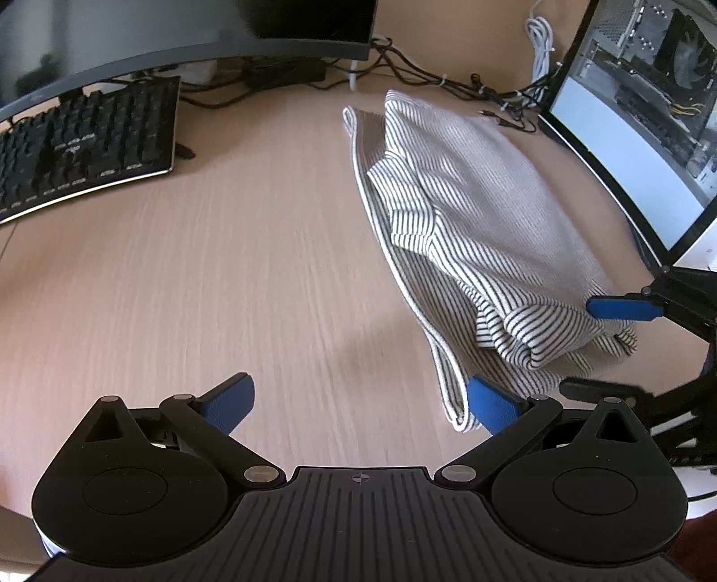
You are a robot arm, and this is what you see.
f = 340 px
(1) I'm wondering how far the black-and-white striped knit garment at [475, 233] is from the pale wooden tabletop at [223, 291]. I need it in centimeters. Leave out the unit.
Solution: 17.5
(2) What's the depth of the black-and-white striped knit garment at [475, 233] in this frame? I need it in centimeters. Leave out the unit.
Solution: 22.7
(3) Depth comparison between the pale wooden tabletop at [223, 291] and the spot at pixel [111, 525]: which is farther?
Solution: pale wooden tabletop at [223, 291]
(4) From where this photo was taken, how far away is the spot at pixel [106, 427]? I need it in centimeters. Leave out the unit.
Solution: 6.8
